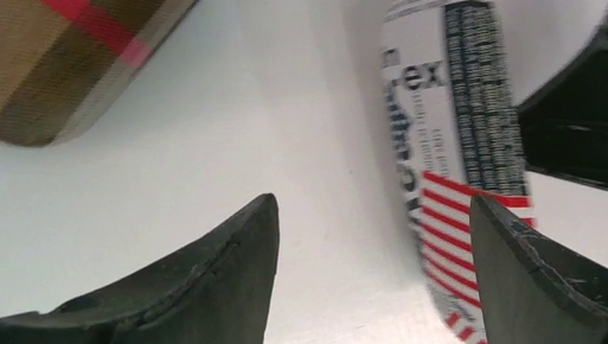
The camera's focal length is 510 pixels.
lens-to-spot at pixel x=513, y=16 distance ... 26.7 cm
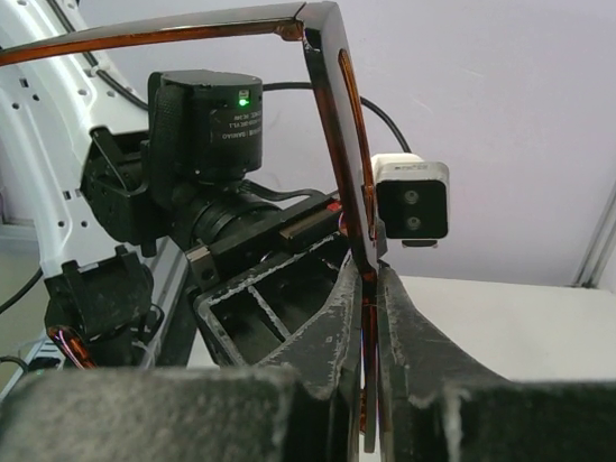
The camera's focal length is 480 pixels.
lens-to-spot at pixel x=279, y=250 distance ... 24.2 cm
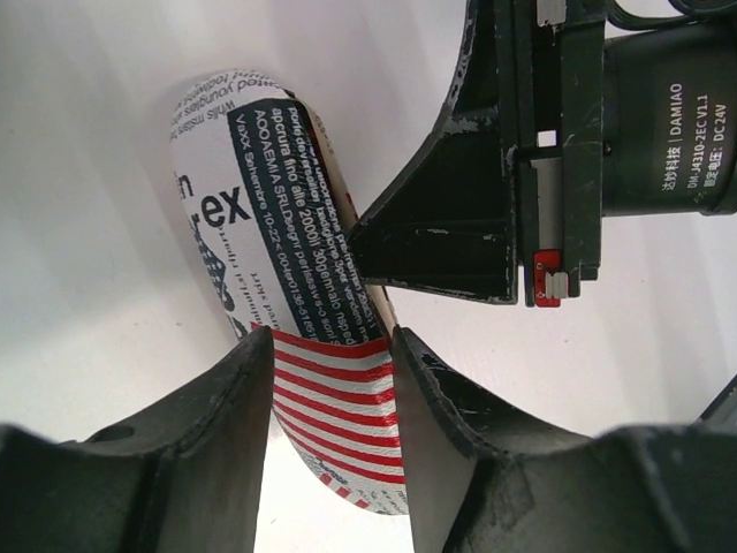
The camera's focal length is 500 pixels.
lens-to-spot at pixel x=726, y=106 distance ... 13.9 cm
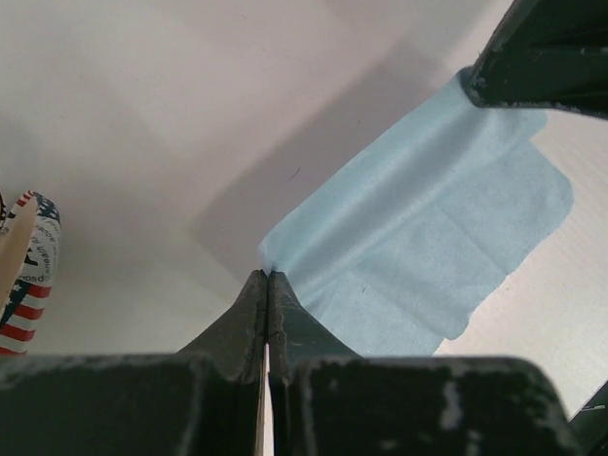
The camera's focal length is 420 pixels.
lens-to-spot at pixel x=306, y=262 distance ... 16.4 cm
